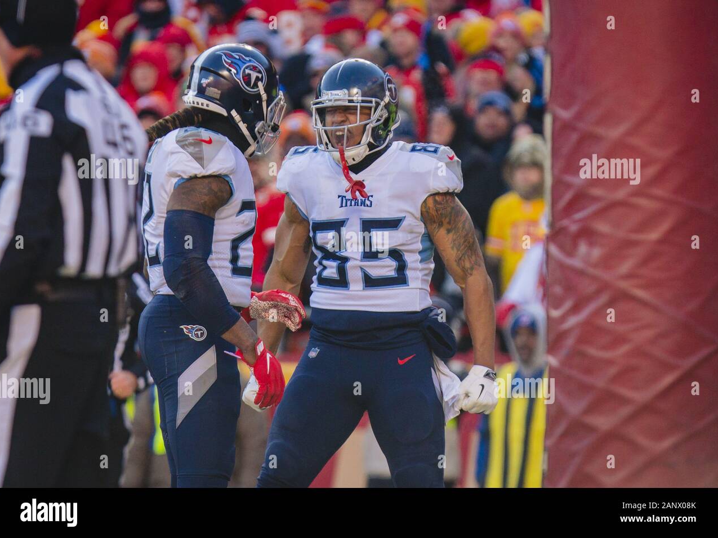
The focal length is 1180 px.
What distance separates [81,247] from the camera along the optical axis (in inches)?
150

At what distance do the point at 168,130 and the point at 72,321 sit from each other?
1054 mm

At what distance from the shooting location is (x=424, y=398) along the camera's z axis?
14.5 ft

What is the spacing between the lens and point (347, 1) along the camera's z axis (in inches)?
422

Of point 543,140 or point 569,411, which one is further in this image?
point 543,140

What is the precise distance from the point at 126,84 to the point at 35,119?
6435 millimetres

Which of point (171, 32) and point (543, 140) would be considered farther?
point (171, 32)

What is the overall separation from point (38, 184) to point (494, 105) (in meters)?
5.08

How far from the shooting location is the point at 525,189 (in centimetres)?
756

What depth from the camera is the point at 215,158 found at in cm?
418

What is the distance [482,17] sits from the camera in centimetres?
1002

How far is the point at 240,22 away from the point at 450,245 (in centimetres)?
627

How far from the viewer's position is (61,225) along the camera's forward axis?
147 inches

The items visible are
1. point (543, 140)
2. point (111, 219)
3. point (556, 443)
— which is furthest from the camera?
point (543, 140)

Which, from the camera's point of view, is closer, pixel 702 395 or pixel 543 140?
pixel 702 395

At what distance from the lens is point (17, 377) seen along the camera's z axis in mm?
3730

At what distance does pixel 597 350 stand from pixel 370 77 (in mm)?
1389

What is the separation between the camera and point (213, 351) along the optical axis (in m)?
4.21

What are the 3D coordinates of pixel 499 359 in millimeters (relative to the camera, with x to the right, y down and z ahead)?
(815, 529, 6852)

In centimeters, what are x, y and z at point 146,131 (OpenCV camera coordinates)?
(-82, -53, 456)

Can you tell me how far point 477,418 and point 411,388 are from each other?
8.21ft

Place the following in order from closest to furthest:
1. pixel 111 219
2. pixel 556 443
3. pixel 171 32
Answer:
pixel 111 219, pixel 556 443, pixel 171 32

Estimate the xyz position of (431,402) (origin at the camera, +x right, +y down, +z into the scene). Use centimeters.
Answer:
(27, 50, 443)
